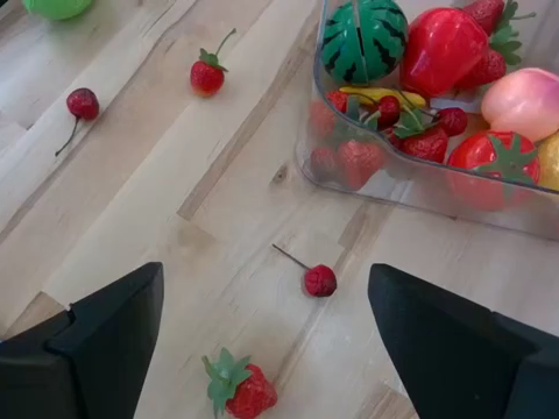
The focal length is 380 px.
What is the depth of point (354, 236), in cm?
27.3
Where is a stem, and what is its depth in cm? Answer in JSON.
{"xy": [275, 246], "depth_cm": 26.9}
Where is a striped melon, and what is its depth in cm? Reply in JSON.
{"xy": [361, 47], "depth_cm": 25.5}
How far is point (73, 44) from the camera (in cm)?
30.7
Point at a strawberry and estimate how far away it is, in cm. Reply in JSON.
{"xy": [242, 393], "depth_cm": 22.1}
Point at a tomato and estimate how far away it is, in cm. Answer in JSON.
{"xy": [495, 153], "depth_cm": 23.9}
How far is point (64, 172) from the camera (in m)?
0.28
